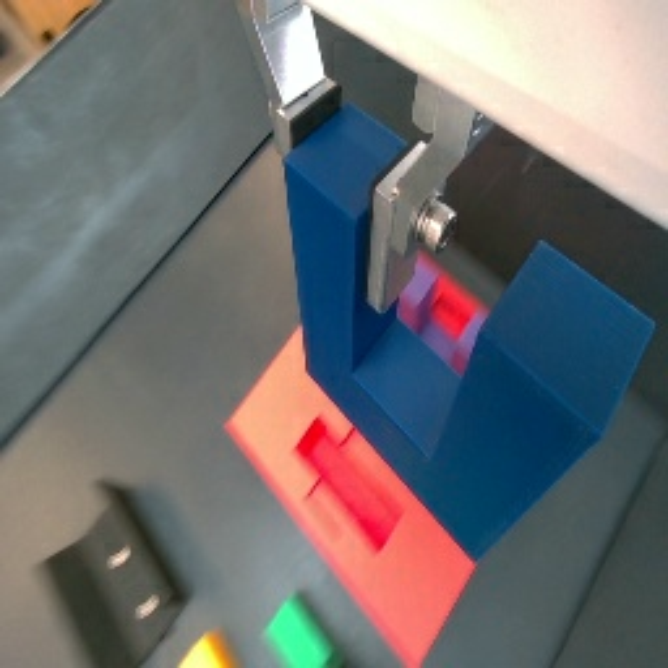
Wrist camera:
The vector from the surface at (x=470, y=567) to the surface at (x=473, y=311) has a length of 17.9 centimeters.
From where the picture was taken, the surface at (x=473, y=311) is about 40.6 centimeters away.
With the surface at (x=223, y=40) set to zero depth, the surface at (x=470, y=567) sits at -20.5 centimeters.
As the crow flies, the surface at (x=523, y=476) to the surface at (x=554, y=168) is 31.9 centimeters.
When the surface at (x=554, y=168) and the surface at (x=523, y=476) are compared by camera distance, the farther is the surface at (x=554, y=168).
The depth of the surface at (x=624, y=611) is 33.6 centimeters.
